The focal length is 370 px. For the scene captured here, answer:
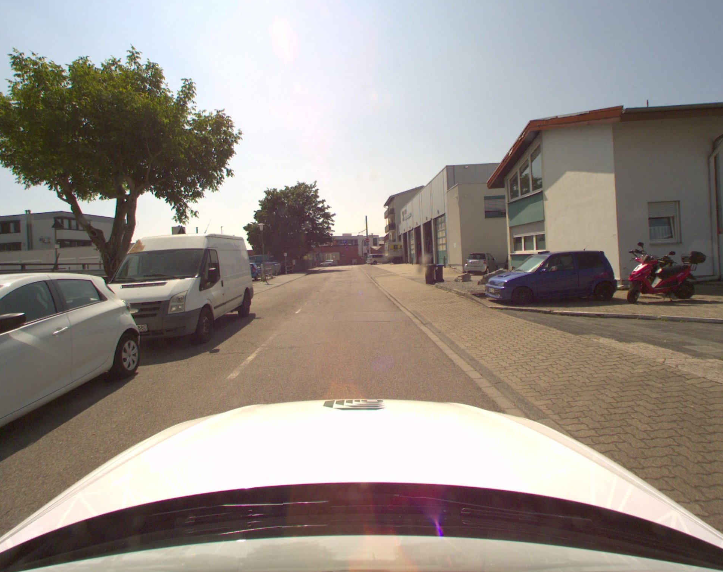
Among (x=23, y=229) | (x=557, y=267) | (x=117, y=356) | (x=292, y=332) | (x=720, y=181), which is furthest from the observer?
(x=23, y=229)

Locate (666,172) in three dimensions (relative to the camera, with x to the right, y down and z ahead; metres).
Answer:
(9.71, -3.58, 11.79)

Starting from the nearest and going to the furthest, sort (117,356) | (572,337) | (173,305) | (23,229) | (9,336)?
1. (9,336)
2. (117,356)
3. (572,337)
4. (173,305)
5. (23,229)

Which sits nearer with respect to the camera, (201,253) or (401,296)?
(201,253)

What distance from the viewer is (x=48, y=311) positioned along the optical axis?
409 centimetres

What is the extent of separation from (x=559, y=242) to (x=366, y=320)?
10446 mm

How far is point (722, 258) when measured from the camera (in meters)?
12.0

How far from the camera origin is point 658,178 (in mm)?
11800

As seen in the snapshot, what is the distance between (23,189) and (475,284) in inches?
758

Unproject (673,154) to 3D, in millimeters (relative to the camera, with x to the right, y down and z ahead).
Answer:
(9934, -4167, 11774)

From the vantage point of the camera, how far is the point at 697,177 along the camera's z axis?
11871 millimetres

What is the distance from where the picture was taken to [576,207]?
548 inches

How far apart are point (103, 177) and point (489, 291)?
1460 cm

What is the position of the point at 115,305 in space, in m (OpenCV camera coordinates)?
(-3.42, 0.27, 4.97)

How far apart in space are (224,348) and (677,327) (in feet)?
26.1

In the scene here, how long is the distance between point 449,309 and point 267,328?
4766 mm

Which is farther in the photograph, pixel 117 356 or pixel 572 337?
pixel 572 337

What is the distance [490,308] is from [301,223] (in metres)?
42.9

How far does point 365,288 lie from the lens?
60.6 ft

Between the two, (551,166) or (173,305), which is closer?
(173,305)

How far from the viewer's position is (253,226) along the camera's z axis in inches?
1973

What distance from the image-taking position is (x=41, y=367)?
141 inches

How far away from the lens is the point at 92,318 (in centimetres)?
437
